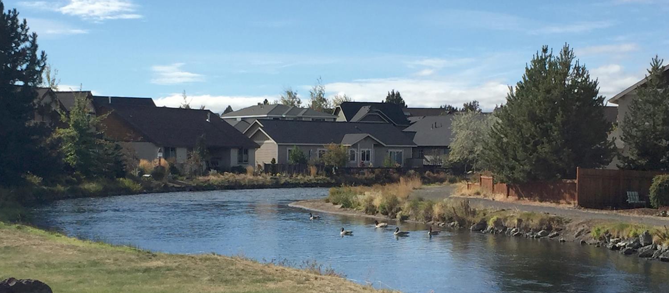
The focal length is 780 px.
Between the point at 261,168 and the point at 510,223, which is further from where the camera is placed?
the point at 261,168

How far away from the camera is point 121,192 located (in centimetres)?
5619

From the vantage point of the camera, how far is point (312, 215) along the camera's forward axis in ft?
132

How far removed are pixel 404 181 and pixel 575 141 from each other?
20.2 metres

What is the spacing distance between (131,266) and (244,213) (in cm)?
2506

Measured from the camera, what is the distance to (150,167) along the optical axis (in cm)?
6410

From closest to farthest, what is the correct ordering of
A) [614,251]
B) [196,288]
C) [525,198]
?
[196,288], [614,251], [525,198]

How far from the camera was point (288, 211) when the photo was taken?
145ft

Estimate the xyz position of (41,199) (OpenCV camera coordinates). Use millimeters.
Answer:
(-18410, 3327, 48246)

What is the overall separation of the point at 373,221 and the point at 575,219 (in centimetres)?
1033

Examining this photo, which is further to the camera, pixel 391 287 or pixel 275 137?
pixel 275 137

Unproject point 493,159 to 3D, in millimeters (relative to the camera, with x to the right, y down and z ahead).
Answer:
(8538, 698, 42063)

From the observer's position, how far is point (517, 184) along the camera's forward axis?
136 ft

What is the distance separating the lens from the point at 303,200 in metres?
52.4

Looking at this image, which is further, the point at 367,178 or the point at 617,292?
the point at 367,178

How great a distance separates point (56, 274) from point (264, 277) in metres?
4.13

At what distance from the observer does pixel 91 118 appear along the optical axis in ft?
196

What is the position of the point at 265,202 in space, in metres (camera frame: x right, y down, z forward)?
(-4.47, 3.63, 50.52)

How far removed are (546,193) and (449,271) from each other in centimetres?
1800

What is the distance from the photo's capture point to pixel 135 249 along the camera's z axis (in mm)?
20709

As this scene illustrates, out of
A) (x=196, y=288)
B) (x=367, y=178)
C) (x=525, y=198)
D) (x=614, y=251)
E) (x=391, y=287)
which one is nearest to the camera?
(x=196, y=288)

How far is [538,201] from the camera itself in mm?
40152

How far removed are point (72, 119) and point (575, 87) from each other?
3657cm
